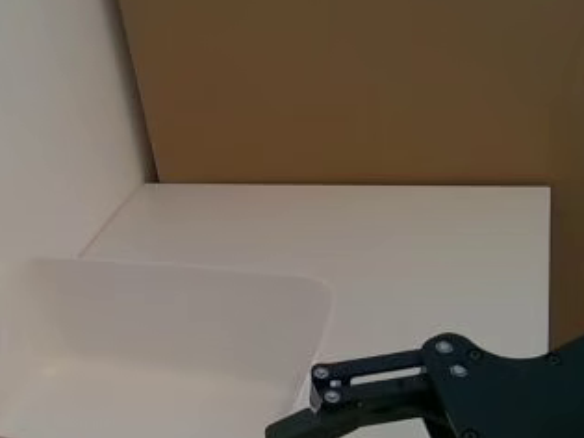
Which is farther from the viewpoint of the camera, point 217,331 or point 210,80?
point 210,80

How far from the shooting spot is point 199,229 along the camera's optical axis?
85.5cm

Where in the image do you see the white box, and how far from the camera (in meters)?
(121, 368), 0.633 meters

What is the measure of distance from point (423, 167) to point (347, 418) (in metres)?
0.655

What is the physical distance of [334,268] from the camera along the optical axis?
760mm

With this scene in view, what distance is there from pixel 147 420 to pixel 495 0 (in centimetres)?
51.6

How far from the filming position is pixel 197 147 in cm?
93.1

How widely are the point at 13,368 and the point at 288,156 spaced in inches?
16.74

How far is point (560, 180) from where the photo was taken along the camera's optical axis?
0.839 meters

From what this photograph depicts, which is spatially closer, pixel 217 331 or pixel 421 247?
pixel 217 331

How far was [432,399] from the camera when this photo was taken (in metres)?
0.240

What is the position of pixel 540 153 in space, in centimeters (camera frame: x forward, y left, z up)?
(82.8, -25.8, 6.7)

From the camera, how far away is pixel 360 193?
2.912 feet

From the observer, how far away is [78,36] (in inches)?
33.22

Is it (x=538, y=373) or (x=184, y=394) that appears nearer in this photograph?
(x=538, y=373)

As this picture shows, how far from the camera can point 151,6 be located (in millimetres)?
849

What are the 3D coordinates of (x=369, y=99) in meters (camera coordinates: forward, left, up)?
(0.842, -0.083, 0.130)

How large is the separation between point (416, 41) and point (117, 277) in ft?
1.342
